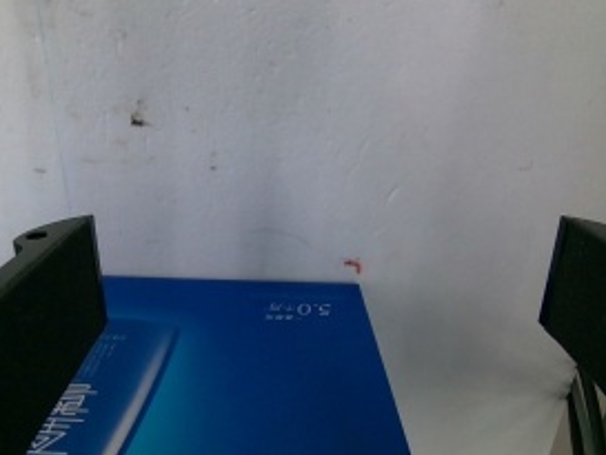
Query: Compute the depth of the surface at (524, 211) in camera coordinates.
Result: ~26.3 centimetres
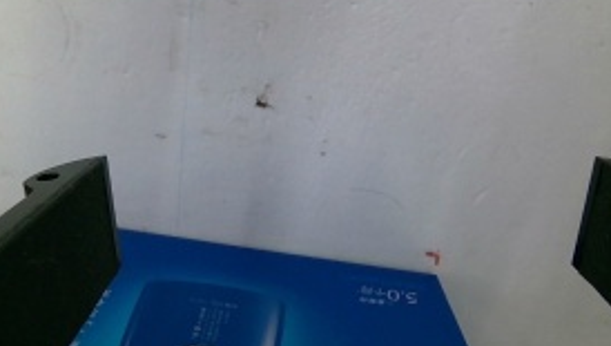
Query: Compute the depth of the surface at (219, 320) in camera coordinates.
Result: ~21.7 centimetres
